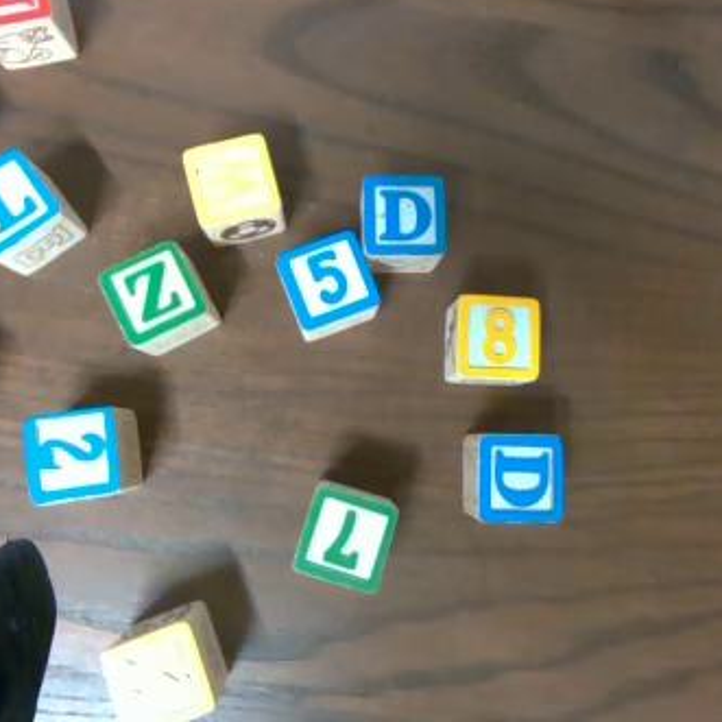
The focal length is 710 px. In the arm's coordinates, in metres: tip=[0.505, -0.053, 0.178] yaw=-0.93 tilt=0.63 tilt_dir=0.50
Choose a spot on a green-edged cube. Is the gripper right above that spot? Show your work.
Green-edged cube: at (352, 518)
Spot straight below the gripper: (349, 512)
Offset right in the image ≈ 0.001 m
Offset up in the image ≈ -0.002 m
Image right, in the arm's axes = (cos(yaw), sin(yaw)) = (cos(-0.93), sin(-0.93)) = (0.598, -0.802)
Image up, in the arm's axes = (-sin(yaw), cos(yaw)) = (0.802, 0.598)
Move = offset right * image right + offset up * image up = 0.001 * (0.598, -0.802) + (-0.002) * (0.802, 0.598) = (-0.001, -0.002) m
Goal = tip + move = (0.505, -0.053) + (-0.001, -0.002) = (0.504, -0.055) m
Length of the move = sqrt((-0.001)^2 + (-0.002)^2) = 0.002 m
Lined up (within 0.02 m)? 0.002 < 0.02, so yes
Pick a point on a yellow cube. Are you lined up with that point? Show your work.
Yellow cube: at (232, 179)
Spot straight below the gripper: (349, 512)
Offset right in the image ≈ -0.046 m
Offset up in the image ≈ 0.118 m
Image right, in the arm's axes = (cos(yaw), sin(yaw)) = (cos(-0.93), sin(-0.93)) = (0.598, -0.802)
Image up, in the arm's axes = (-sin(yaw), cos(yaw)) = (0.802, 0.598)
Move = offset right * image right + offset up * image up = -0.046 * (0.598, -0.802) + 0.118 * (0.802, 0.598) = (0.067, 0.107) m
Goal = tip + move = (0.505, -0.053) + (0.067, 0.107) = (0.572, 0.054) m
Length of the move = sqrt(0.067^2 + 0.107^2) = 0.126 m
Lined up (within 0.02 m)? 0.126 >= 0.02, so no
